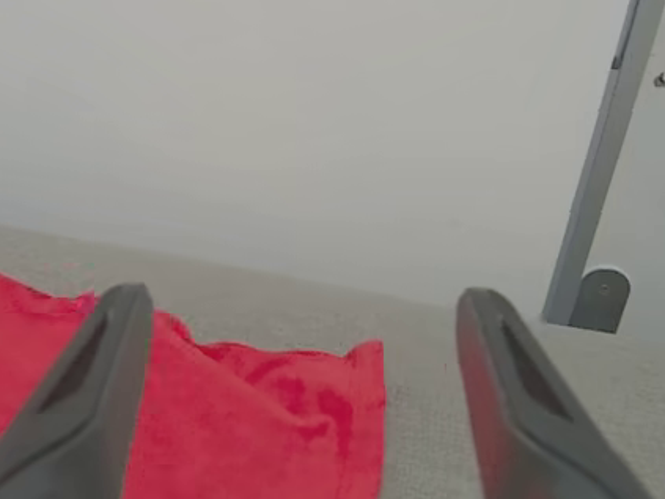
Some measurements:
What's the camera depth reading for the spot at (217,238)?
0.705 m
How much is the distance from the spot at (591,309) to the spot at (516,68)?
0.275 m
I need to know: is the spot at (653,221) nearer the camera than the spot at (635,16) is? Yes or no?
No
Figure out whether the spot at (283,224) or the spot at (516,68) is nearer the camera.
The spot at (516,68)
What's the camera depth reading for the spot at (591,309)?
0.741 m
